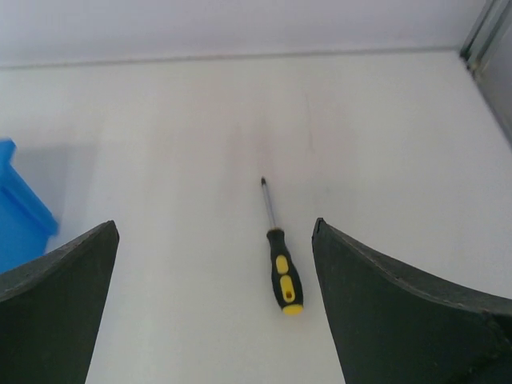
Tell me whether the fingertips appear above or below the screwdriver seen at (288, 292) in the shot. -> above
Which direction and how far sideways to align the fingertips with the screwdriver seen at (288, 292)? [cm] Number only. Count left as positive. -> -6.3
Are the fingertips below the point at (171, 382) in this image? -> no
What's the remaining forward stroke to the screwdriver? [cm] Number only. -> 3.7
